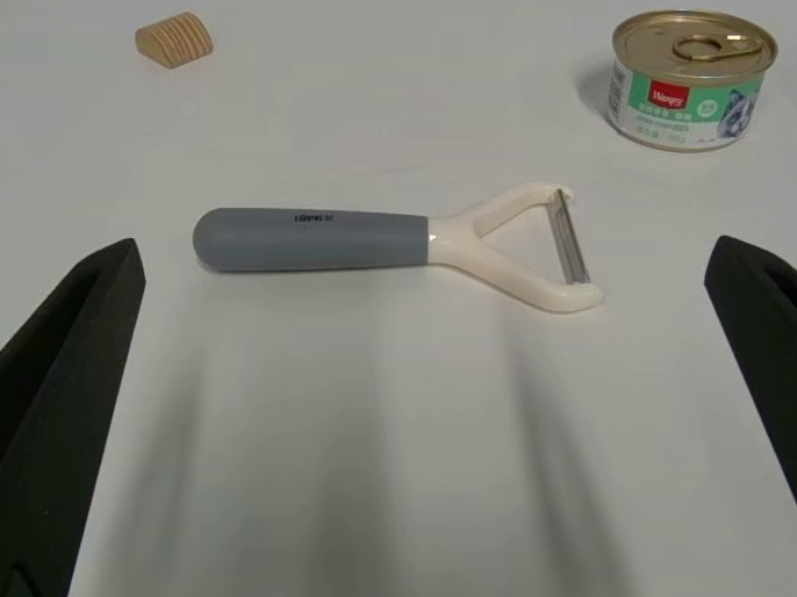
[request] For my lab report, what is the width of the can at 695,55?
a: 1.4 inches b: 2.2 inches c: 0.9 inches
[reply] b: 2.2 inches
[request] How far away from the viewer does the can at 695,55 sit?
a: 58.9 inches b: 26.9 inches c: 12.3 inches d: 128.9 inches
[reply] c: 12.3 inches
